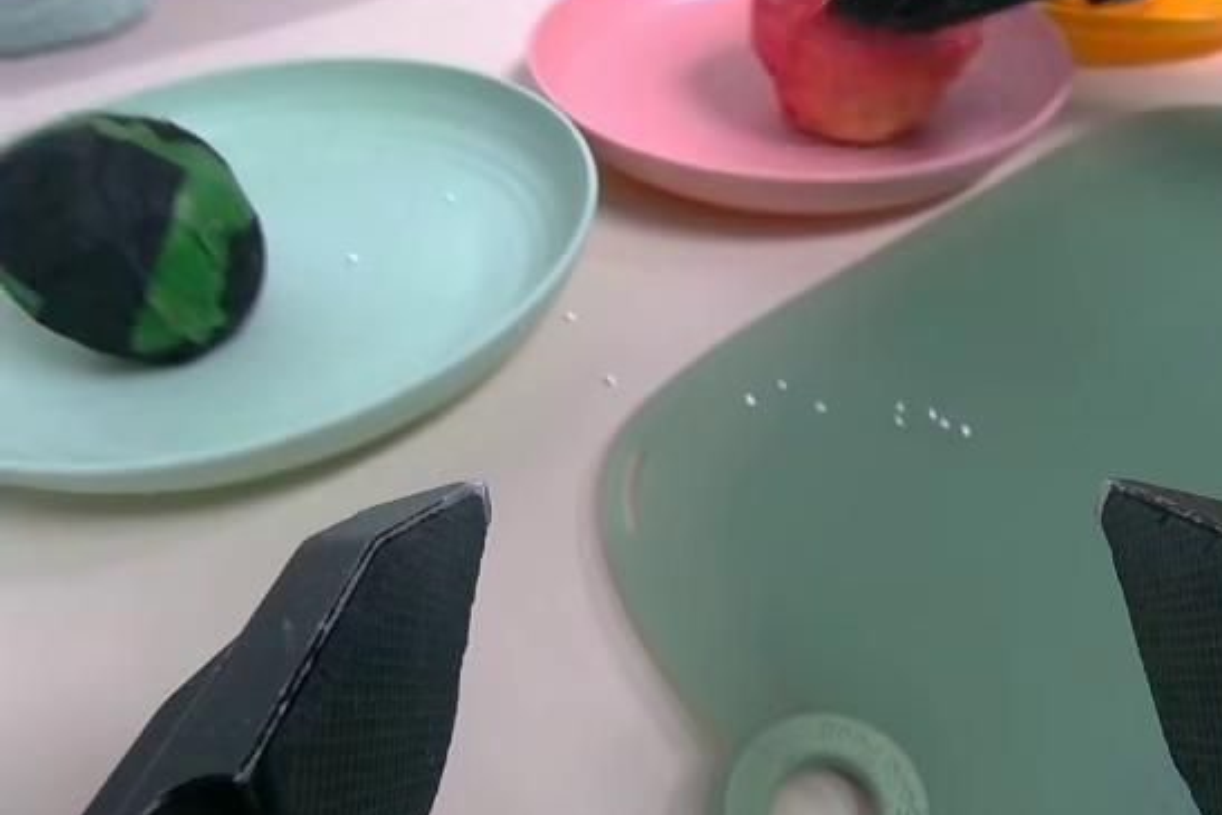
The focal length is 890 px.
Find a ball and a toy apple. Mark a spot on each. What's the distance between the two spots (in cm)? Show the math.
Ball: pixel (130, 233), depth ≈ 20.7 cm
Toy apple: pixel (852, 85), depth ≈ 28.6 cm
Offset in the image plane ≈ 19.5 cm
Depth offset = 28.6 - 20.7 = 7.9 cm
Straight-line distance = √(offset in the image plane² + depth offset²) = √(19.5² + 7.9²) = 21.0 cm
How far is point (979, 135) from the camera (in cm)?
30.6
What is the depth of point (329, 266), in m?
0.259
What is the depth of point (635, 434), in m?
0.214
